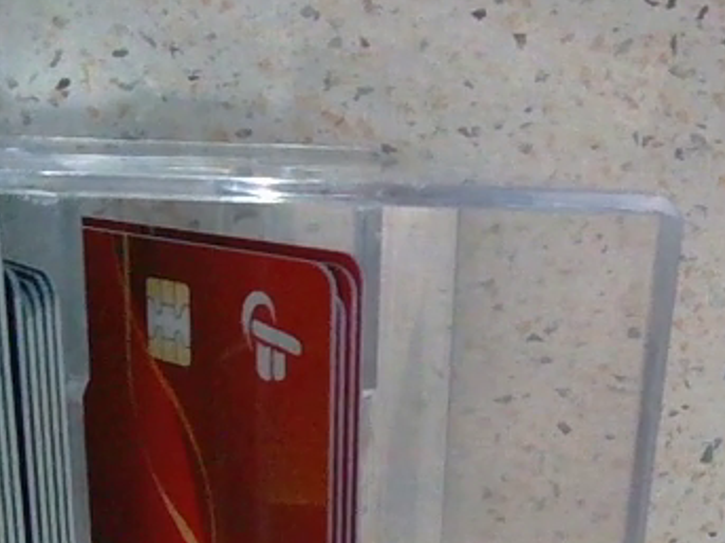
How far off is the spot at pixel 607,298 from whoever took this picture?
0.159 m.
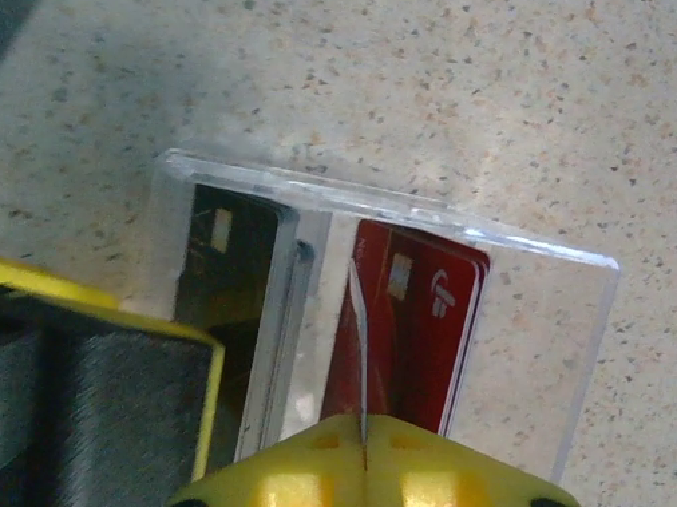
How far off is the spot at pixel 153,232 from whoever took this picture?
0.169 m.
